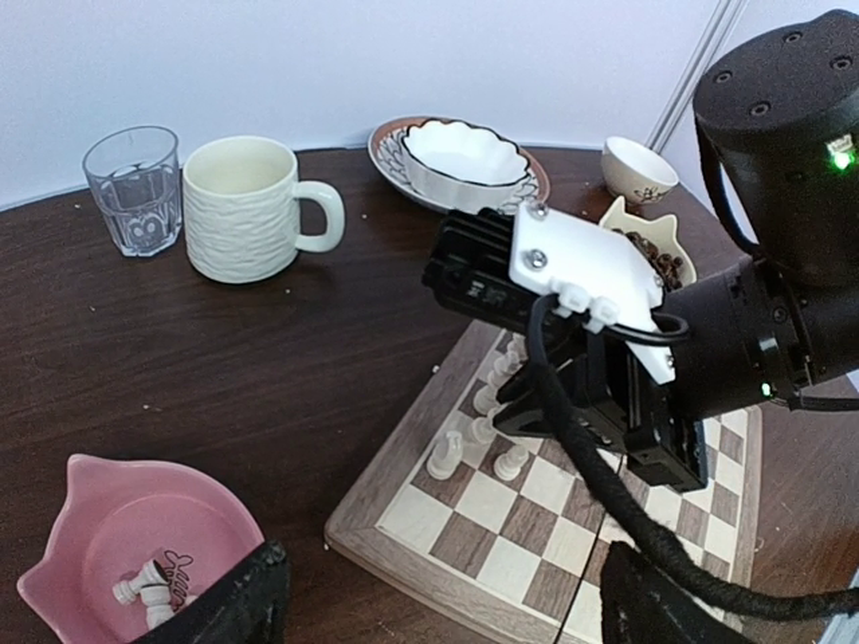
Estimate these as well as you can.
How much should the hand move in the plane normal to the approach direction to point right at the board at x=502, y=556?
right 1.3 inches and down 4.9 inches
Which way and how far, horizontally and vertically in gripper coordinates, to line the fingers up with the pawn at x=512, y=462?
right 1.6 inches and down 3.7 inches
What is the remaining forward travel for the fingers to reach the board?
3.9 inches
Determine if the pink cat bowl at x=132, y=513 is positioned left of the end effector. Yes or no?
yes
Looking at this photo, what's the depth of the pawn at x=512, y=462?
10.5 inches
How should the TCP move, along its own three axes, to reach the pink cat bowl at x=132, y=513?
left 7.1 inches, down 3.6 inches and forward 3.1 inches
